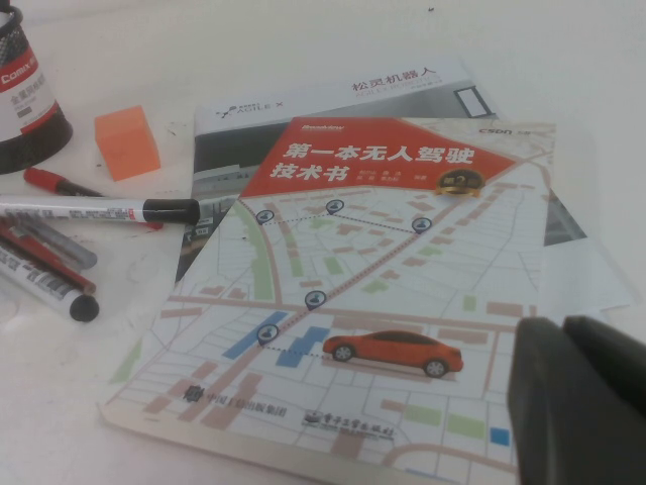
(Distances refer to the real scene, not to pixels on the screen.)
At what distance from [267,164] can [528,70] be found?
0.722 feet

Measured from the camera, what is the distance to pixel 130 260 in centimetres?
36.9

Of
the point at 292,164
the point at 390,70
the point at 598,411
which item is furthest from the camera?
the point at 390,70

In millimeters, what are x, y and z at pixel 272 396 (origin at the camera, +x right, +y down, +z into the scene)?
(-18, 63, 260)

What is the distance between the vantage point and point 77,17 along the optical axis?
743mm

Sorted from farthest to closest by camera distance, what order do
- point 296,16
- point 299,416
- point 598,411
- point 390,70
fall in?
point 296,16 > point 390,70 > point 299,416 > point 598,411

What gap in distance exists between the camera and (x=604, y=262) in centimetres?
30.4

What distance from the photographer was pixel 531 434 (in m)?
0.103

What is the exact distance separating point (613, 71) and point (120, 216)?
0.355 meters

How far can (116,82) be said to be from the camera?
572mm

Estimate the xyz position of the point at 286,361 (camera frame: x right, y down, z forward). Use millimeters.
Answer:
(-13, 50, 272)

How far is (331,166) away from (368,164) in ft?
0.074

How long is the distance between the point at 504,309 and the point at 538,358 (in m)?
0.176

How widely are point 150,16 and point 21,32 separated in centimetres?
25.9

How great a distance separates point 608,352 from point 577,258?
228mm

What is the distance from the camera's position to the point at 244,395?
10.41 inches

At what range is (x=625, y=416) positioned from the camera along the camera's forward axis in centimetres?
7.8

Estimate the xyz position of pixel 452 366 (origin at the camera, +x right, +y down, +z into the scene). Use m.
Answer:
(0.057, 0.048, 0.252)

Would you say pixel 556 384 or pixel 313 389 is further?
pixel 313 389

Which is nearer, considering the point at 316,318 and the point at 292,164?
the point at 316,318

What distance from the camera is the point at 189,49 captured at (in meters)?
0.605

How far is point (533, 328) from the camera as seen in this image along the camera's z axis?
108 mm

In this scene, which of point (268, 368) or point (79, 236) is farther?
point (79, 236)
